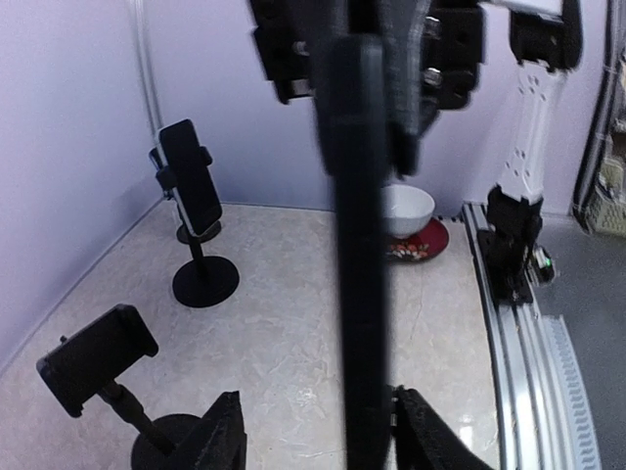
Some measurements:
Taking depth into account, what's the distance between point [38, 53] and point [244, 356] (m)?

about 0.615 m

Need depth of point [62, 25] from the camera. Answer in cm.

about 43.7 cm

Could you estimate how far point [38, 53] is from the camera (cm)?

about 40.7 cm

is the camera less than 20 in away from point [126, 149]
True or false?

false

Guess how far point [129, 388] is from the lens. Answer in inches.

about 14.9 in

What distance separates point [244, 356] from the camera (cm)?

about 42.6 cm

